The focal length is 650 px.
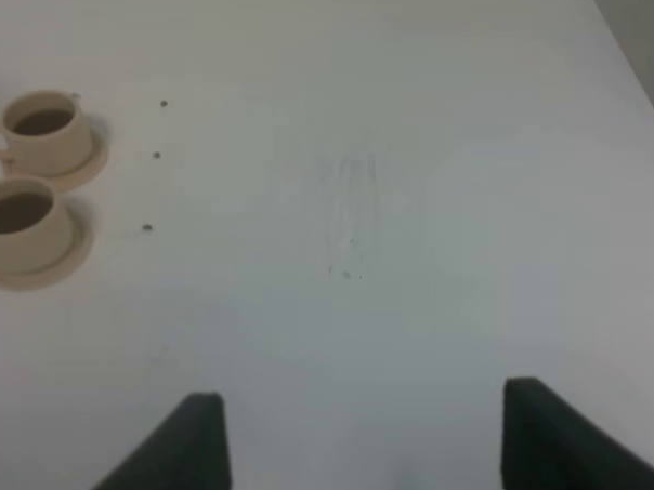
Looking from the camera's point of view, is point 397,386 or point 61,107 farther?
point 61,107

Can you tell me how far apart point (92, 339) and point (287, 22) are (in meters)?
0.33

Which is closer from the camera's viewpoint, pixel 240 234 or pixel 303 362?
pixel 303 362

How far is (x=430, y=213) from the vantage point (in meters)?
0.42

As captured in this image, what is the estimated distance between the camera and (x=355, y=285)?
38.6cm

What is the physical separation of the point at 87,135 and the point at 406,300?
230mm

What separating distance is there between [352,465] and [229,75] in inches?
12.67

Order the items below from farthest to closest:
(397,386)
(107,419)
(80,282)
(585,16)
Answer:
(585,16)
(80,282)
(397,386)
(107,419)

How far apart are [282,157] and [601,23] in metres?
0.31

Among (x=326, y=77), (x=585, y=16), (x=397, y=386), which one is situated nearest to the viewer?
(x=397, y=386)

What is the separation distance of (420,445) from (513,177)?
7.96 inches

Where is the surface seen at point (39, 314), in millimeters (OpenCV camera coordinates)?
(-163, 39, 374)

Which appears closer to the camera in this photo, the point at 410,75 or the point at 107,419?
the point at 107,419

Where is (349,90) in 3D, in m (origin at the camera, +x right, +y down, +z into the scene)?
(0.017, -0.119, 0.502)

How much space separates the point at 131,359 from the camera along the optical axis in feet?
1.17

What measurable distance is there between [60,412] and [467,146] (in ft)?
1.01

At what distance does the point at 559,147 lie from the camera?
0.46 m

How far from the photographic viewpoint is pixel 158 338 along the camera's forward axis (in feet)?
1.19

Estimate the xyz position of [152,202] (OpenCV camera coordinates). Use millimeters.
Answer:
(-114, -28, 428)

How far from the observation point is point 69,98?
414 millimetres

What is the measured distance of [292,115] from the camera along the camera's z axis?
1.586 ft

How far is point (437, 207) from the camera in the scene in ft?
1.40

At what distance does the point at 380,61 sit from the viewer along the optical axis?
0.52 metres
